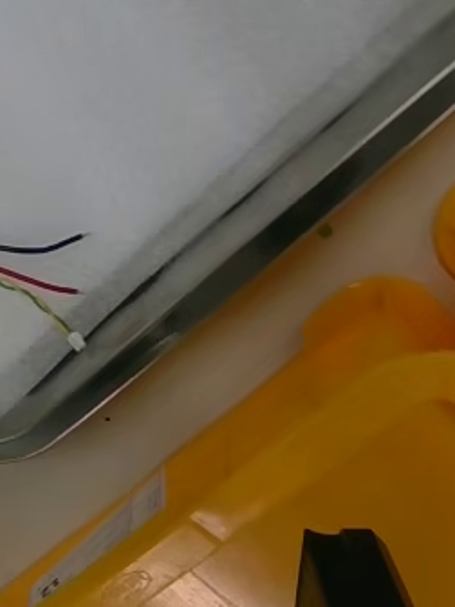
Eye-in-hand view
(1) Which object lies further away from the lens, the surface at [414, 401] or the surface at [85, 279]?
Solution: the surface at [85, 279]
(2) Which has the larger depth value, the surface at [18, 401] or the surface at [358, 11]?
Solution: the surface at [18, 401]
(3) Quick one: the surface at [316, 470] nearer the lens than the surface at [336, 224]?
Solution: yes
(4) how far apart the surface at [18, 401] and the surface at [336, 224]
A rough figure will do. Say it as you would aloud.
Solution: five inches
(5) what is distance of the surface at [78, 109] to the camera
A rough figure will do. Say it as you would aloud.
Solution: nine inches
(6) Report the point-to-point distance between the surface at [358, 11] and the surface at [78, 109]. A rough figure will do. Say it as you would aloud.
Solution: four inches
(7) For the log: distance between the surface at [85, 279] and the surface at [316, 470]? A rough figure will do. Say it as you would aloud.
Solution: four inches
